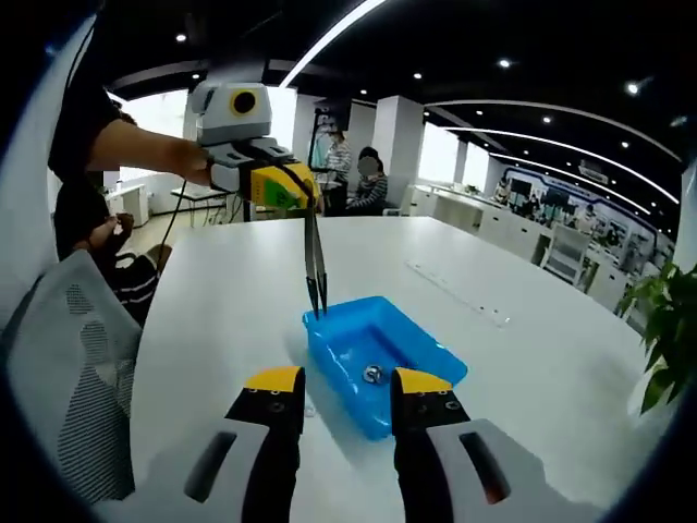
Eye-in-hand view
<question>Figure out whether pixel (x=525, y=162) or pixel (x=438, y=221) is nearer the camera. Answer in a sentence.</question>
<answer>Of pixel (x=525, y=162) and pixel (x=438, y=221), the one nearer the lens is pixel (x=438, y=221).</answer>
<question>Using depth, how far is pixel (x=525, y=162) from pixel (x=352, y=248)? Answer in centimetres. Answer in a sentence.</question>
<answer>The direct distance between pixel (x=525, y=162) and pixel (x=352, y=248) works out to 678 cm.</answer>
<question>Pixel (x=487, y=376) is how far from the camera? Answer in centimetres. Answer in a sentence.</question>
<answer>The depth of pixel (x=487, y=376) is 25 cm.</answer>
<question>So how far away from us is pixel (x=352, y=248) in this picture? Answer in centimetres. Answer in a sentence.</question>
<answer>Looking through the camera, pixel (x=352, y=248) is about 63 cm away.</answer>
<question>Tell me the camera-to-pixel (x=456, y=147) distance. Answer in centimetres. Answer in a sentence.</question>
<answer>The camera is separated from pixel (x=456, y=147) by 515 cm.</answer>
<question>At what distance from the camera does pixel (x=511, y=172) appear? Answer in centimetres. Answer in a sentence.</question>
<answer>Pixel (x=511, y=172) has a depth from the camera of 495 cm.</answer>
